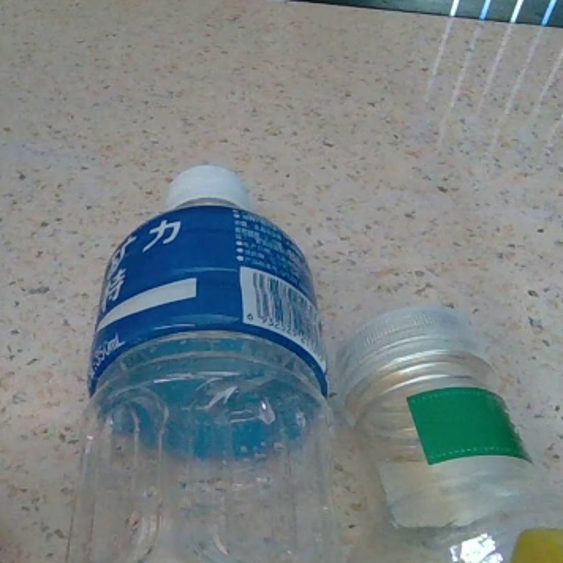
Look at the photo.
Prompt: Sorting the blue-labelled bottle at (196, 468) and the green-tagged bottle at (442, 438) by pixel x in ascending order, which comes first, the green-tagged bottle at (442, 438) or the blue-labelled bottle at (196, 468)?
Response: the blue-labelled bottle

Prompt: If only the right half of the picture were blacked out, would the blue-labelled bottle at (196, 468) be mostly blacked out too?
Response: no

